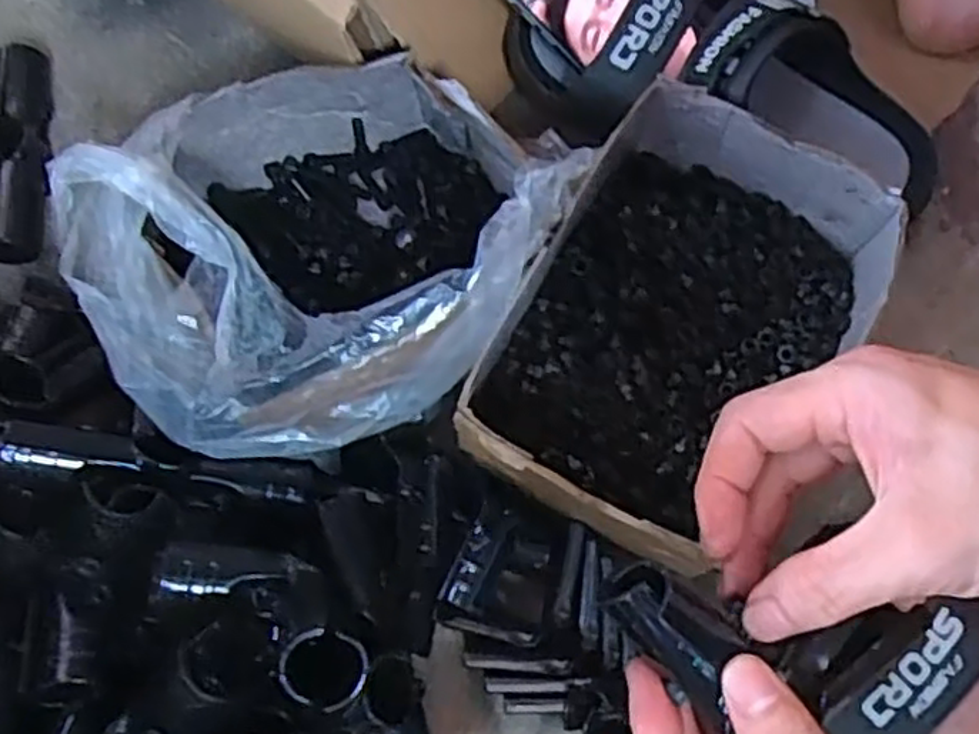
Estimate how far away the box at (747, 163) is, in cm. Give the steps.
Edges: (807, 143), (577, 521)
Physical span ≈ 21.4 cm
Span in pixels = √((807 − 577)² + (521 − 143)²) = 442 px
Focal length ≈ 900 px
Distance = focal length × physical span / span in pixels = 900 × 21.4 / 442 = 43.6 cm
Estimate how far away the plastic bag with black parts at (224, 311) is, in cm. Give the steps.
Edges: (48, 166), (590, 166)
Physical span ≈ 27.3 cm
Span in pixels = 590 − 48 = 542 px
Distance = focal length × physical span / span in pixels = 900 × 27.3 / 542 = 45.3 cm
